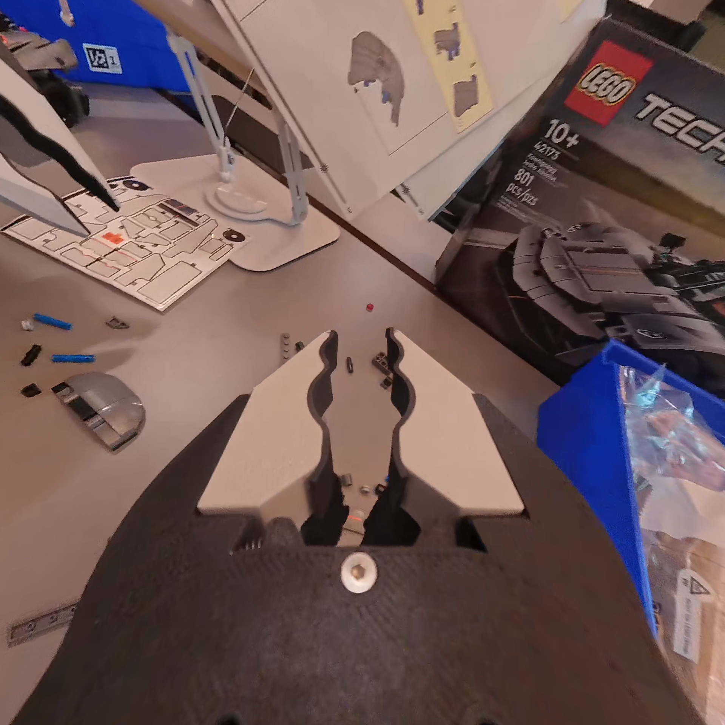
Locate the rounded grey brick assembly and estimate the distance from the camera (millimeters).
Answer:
(106, 408), 205 millimeters

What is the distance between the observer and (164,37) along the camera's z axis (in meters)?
0.468

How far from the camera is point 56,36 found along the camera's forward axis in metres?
0.404

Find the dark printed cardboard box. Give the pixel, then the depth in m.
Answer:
(588, 243), 0.291 m

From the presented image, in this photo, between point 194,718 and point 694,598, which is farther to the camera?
point 694,598

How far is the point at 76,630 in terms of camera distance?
46 mm

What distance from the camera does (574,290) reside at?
31.9 centimetres

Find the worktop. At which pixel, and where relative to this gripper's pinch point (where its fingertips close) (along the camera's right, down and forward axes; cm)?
[235, 353], offset (-11.4, 0.7, 12.0)

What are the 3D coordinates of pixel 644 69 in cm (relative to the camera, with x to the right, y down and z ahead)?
(20.4, -21.1, 21.9)

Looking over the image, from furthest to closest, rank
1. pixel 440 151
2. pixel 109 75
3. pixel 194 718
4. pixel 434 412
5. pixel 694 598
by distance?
pixel 109 75, pixel 440 151, pixel 694 598, pixel 434 412, pixel 194 718

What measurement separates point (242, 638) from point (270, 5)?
1.002ft

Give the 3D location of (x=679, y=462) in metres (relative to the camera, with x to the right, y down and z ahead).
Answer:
(0.202, 0.064, 0.194)

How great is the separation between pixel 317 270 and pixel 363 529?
0.284 metres

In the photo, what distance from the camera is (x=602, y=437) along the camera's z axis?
0.224m

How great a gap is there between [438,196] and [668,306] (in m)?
0.236

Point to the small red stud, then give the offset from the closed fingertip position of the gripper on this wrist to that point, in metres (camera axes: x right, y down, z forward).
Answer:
(369, 306), offset (0.008, -0.050, 0.203)

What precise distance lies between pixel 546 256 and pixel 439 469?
1.087 ft

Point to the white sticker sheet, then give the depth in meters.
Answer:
(129, 255), 0.294 meters

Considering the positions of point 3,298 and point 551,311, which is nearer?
point 3,298

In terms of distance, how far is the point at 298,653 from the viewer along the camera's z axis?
0.135ft

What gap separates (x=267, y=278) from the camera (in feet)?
1.105

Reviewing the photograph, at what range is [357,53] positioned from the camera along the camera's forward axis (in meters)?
0.203
